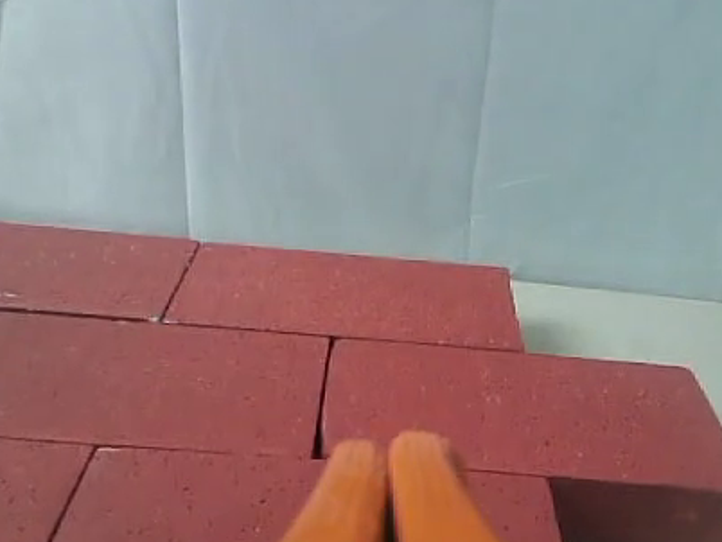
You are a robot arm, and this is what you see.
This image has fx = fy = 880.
3D distance between point <552, 209> and point <396, 413>: 30.0 centimetres.
3D distance between point <334, 350> and point <189, 372>: 9.1 centimetres.
3D distance between point <674, 318> and point <110, 533>: 48.9 centimetres.
point <110, 533> distance to camera: 41.5 centimetres.
camera depth of point <396, 413>: 50.7 centimetres.
further back: point <674, 318> or point <525, 374>: Point <674, 318>.
point <552, 209> camera distance: 73.6 centimetres.
